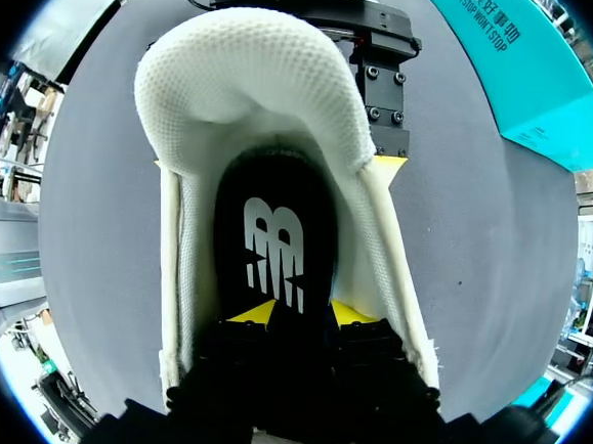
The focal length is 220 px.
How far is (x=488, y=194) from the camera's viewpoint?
0.427 ft

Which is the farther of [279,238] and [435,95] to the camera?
[435,95]

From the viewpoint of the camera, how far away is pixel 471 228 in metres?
0.13

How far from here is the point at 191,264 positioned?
0.06m

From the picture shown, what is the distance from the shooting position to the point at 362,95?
80mm

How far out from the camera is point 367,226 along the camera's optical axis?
0.06m

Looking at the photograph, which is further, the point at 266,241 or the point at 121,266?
the point at 121,266

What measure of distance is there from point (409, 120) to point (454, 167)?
0.170 feet

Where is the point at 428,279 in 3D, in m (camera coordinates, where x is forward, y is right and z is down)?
(0.132, 0.096, 0.042)

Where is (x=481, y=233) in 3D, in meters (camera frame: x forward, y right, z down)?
(0.130, 0.154, 0.010)

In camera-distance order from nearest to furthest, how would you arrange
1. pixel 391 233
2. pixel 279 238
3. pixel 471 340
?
1. pixel 391 233
2. pixel 279 238
3. pixel 471 340

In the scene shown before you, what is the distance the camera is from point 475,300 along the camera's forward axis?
129 mm

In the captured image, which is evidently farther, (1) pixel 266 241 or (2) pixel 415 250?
(2) pixel 415 250

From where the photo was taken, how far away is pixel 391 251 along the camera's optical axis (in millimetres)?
63

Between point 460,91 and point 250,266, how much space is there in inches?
9.26

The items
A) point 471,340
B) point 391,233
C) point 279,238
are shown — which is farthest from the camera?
point 471,340

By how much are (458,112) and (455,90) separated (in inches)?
1.07

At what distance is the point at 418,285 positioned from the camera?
13.2 cm

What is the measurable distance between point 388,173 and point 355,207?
37mm

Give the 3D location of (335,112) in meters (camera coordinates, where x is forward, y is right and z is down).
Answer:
(0.048, 0.010, -0.027)

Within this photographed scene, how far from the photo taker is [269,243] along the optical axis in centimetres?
10.5

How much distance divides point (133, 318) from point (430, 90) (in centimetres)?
33.6

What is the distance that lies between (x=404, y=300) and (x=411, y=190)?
9.5cm
